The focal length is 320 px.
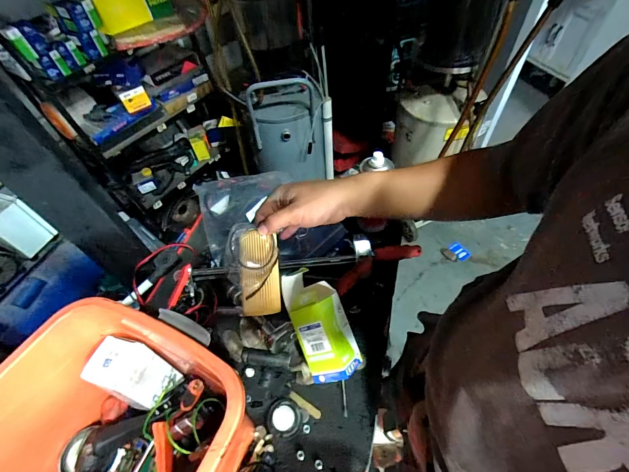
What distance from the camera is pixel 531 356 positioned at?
231 millimetres

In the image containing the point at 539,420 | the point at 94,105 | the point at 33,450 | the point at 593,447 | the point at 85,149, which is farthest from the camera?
the point at 85,149

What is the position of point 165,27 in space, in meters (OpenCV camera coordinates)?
(-0.610, -0.852, 1.293)

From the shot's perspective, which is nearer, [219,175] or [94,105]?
[94,105]

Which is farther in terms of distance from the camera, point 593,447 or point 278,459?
point 278,459

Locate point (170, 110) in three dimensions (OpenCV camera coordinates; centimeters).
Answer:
(-68.1, -59.3, 149.5)

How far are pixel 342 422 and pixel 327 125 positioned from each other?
1303 mm

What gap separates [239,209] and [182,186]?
3.539ft

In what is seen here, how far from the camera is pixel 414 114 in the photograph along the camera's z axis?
4.254ft

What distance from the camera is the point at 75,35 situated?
1.055 metres

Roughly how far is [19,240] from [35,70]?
558mm

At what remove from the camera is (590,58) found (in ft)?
6.092

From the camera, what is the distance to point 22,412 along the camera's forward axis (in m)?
0.372

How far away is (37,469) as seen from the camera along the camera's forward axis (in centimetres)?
40.4

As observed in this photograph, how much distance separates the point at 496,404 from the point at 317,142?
4.463ft

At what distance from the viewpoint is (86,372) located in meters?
0.394

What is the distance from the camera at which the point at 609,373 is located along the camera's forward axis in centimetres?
18.1

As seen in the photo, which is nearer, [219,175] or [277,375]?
[277,375]

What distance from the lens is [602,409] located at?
0.188 metres

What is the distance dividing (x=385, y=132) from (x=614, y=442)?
2.308 m

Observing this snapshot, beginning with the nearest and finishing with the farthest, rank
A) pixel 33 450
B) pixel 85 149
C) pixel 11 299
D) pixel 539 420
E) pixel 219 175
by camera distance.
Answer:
pixel 539 420 → pixel 33 450 → pixel 11 299 → pixel 85 149 → pixel 219 175

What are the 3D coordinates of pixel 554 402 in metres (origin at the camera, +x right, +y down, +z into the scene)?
(0.164, 0.113, 0.216)

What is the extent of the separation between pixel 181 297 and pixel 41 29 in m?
1.092
